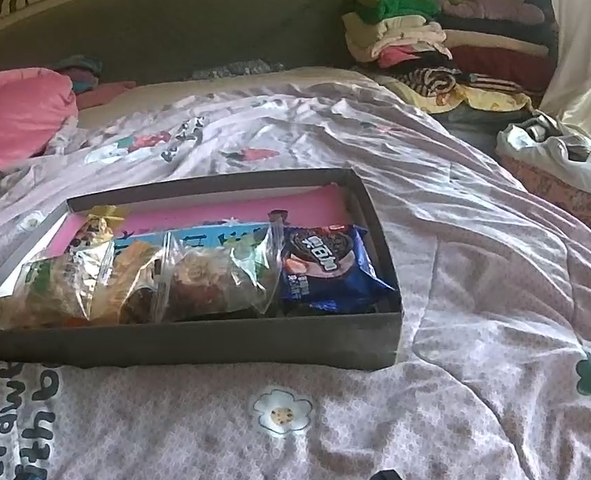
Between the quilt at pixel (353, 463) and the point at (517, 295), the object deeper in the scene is the point at (517, 295).
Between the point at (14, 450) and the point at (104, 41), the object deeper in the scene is the point at (104, 41).
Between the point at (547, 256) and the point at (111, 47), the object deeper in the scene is the point at (111, 47).
